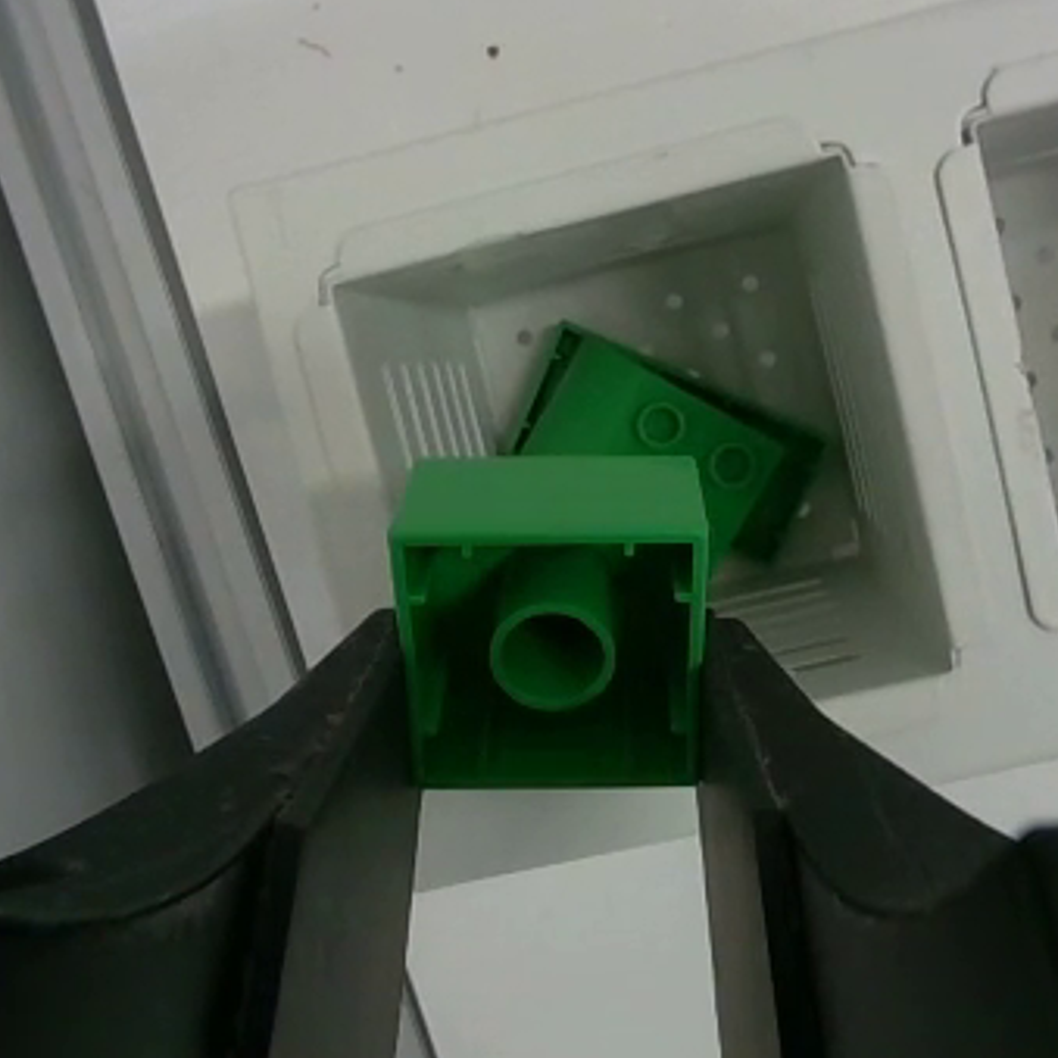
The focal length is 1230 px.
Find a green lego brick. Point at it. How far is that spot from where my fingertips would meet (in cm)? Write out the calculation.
Where the fingertips would meet: at (561, 647), depth: about 14.9 cm
Green lego brick: at (547, 572), depth: about 13.3 cm
Ahead = object depth - fingertip depth = 13.3 - 14.9 = -1.6 cm
Right of the fingertips: about -0.1 cm
Down from the fingertips: about -1.0 cm
Straight-line distance = sqrt(ahead^2 + right^2 + down^2) = sqrt((-1.6)^2 + (-0.1)^2 + (-1.0)^2) = 1.9 cm
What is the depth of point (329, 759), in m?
0.098
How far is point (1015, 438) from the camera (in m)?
0.168
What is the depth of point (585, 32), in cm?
29.2
